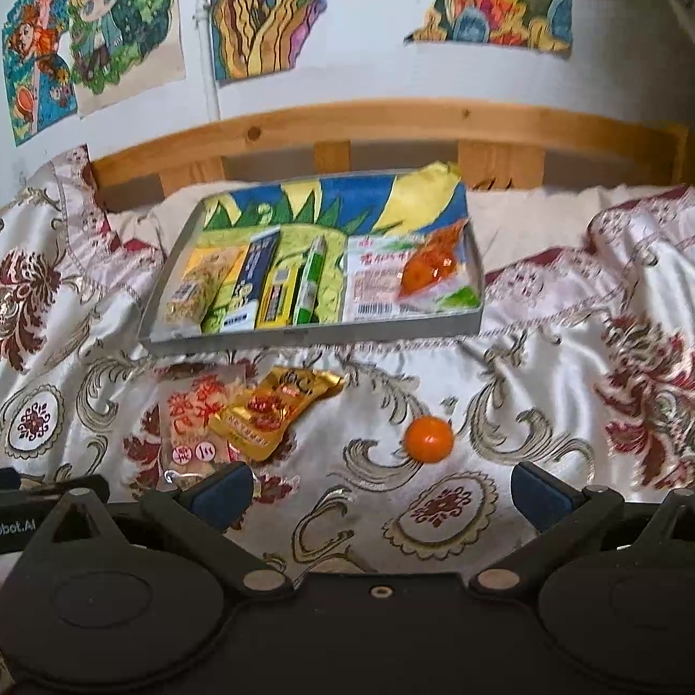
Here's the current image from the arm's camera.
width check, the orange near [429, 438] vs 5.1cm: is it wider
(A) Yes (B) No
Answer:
B
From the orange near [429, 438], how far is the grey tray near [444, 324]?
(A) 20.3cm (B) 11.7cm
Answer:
B
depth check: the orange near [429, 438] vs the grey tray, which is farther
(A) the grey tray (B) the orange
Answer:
A
